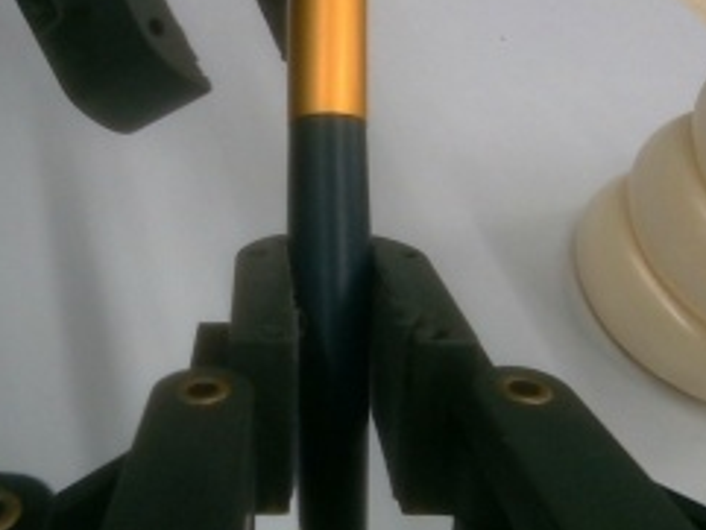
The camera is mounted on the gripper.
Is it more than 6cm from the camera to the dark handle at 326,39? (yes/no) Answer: yes
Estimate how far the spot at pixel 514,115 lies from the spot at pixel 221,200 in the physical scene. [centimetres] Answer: ~15.8cm
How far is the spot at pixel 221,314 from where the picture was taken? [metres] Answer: ~0.209m
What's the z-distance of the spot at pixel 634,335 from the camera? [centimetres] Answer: ~24.2cm
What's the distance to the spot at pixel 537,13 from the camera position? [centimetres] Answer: ~37.7cm
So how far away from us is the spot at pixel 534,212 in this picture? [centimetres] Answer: ~28.5cm
